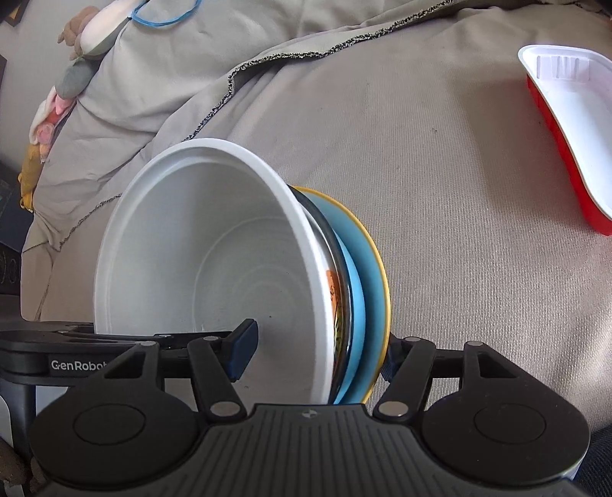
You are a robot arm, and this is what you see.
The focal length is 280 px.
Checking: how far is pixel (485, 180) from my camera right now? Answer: Maybe 165 millimeters.
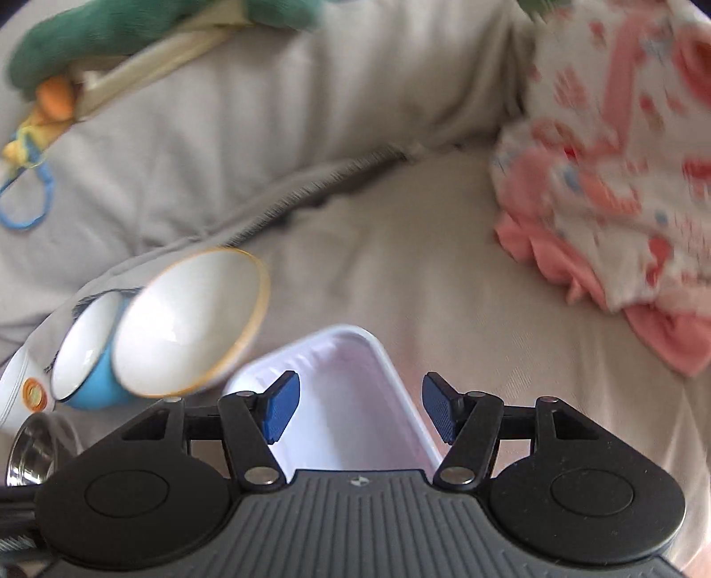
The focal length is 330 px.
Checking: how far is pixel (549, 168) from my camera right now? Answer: Maybe 259 millimeters.
